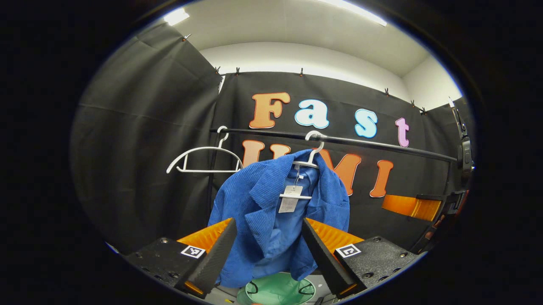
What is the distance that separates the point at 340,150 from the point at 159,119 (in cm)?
112.0

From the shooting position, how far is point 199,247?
0.224 ft

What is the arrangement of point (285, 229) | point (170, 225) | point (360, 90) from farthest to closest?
point (360, 90) → point (170, 225) → point (285, 229)

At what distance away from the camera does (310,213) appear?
0.326 m

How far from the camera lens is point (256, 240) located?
0.269m

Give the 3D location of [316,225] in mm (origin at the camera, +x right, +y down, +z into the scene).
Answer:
(48, 86, 120)

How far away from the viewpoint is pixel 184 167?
35.3 cm

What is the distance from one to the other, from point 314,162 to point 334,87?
894mm

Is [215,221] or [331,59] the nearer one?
[215,221]

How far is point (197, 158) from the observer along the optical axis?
882 millimetres

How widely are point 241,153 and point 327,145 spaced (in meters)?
0.590

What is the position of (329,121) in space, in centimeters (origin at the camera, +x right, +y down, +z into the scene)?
(39.6, -25.1, 84.1)

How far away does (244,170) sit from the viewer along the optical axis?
0.941ft

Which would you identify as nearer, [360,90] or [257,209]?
[257,209]

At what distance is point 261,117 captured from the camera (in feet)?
3.051

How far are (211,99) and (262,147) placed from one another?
0.655m

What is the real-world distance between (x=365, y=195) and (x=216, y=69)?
1.725 metres

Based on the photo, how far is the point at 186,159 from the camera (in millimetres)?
353

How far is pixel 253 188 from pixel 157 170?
66.0 cm

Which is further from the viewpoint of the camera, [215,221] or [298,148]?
[298,148]

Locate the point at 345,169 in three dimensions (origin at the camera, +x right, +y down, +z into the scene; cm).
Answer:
(48.3, 11.4, 77.9)

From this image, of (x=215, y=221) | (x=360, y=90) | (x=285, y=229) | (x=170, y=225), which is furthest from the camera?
(x=360, y=90)

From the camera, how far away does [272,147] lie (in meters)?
0.891
